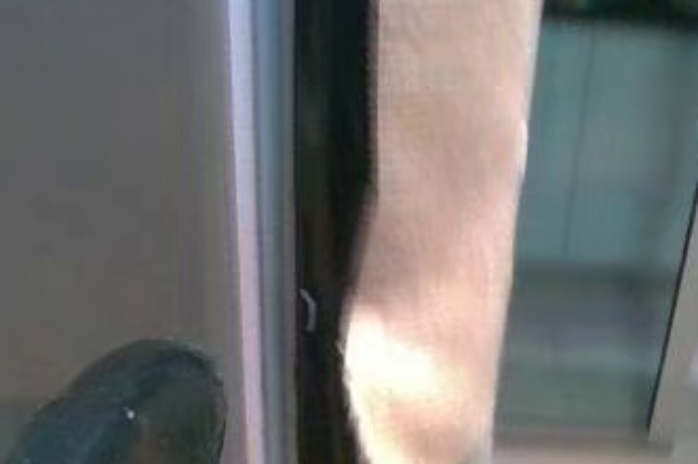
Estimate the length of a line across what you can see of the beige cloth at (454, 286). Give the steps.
True size ≈ 2.2 cm
Edge pixels: (360, 275), (506, 292)
Apparent size = √((506 - 360)² + (292 - 275)²) = 147 px
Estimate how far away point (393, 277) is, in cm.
12.6
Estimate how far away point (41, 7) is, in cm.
10.2
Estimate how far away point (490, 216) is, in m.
0.13
